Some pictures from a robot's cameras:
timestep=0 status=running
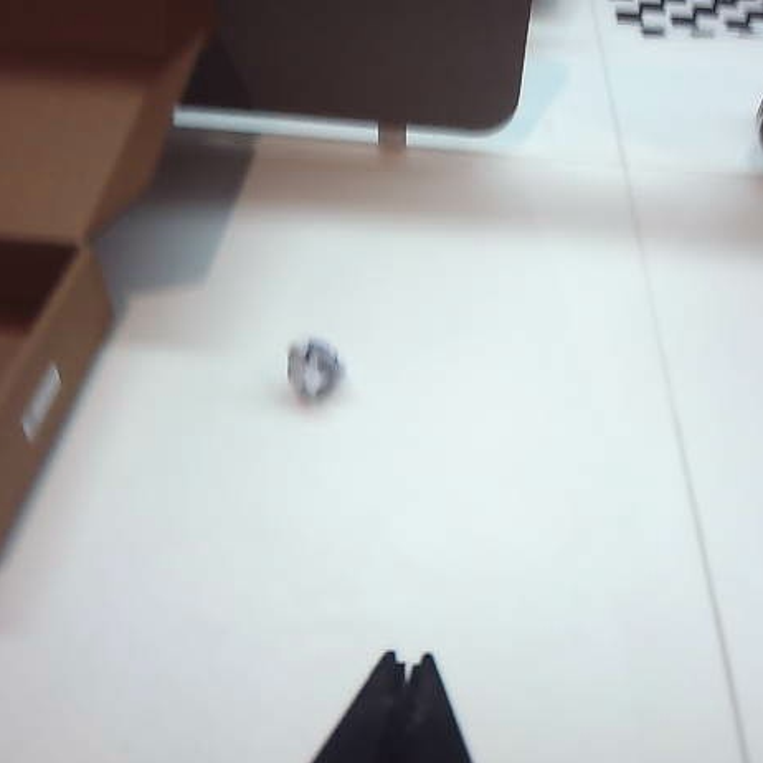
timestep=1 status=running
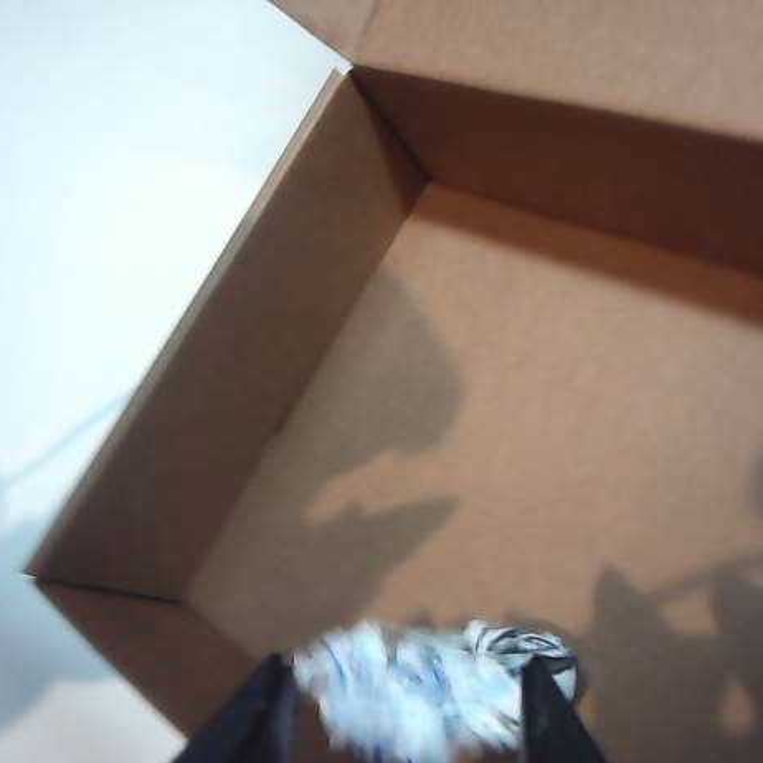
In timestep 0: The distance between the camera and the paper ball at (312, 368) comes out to 44 cm.
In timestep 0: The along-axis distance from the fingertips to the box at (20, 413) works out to 24 cm.
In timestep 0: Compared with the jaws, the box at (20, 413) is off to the left.
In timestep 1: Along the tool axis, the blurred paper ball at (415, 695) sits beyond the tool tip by 7 cm.
